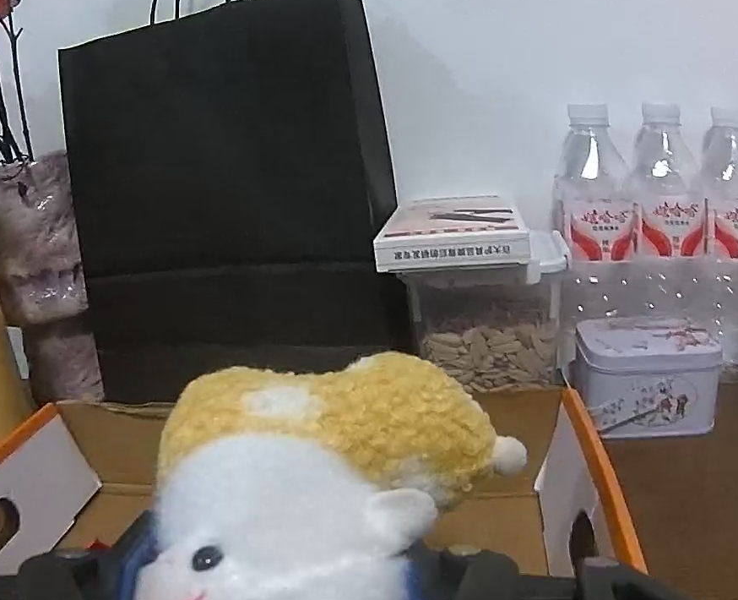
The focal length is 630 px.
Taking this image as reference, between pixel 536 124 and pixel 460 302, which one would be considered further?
pixel 536 124

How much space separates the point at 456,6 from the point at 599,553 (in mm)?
428

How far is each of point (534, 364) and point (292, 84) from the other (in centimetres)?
25.4

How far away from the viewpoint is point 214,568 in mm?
95

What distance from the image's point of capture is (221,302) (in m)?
0.473

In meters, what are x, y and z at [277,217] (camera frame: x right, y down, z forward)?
(-0.064, -0.059, 0.445)

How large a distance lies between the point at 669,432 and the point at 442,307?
18.8 centimetres

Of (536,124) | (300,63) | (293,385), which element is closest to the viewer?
(293,385)

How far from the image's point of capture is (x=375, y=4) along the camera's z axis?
1.625 ft

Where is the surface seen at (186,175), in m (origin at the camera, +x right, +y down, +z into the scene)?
(-0.135, -0.096, 0.454)

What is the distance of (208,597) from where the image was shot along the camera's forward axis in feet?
0.297

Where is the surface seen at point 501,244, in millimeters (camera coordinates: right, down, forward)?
(82, -34, 379)

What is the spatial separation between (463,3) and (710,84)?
219 millimetres

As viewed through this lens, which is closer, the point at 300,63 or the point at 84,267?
the point at 300,63

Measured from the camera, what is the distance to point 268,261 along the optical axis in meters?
0.457

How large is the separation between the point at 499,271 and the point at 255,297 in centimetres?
18.2

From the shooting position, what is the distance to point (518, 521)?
1.092 ft

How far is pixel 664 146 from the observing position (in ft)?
1.499

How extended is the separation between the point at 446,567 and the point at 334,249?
35.3 cm

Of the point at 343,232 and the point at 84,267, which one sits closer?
the point at 343,232

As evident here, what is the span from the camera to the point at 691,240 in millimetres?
450

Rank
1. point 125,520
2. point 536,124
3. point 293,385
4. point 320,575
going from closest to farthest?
point 320,575 → point 293,385 → point 125,520 → point 536,124

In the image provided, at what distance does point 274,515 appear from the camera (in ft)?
0.353
